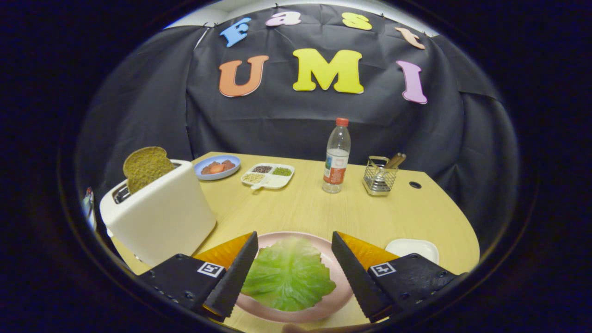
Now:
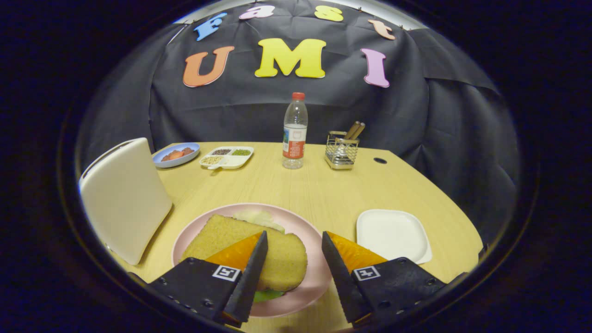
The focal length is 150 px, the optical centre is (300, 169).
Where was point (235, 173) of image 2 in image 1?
[277, 194]
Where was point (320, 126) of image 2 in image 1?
[360, 147]
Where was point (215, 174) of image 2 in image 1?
[257, 193]
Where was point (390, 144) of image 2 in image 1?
[426, 164]
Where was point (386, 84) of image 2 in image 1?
[424, 100]
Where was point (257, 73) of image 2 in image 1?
[295, 86]
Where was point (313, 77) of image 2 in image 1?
[352, 92]
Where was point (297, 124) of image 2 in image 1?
[340, 149]
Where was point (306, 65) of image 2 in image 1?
[344, 80]
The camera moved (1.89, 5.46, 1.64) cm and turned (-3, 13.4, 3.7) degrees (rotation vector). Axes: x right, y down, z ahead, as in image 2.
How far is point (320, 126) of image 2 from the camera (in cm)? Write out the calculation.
Same point in image 1: (360, 147)
Lens distortion: too large to triangulate
Depth by eye ≈ 72.7 cm
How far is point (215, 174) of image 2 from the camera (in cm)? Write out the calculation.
Same point in image 1: (257, 193)
Lens distortion: too large to triangulate
Depth by eye ≈ 35.9 cm
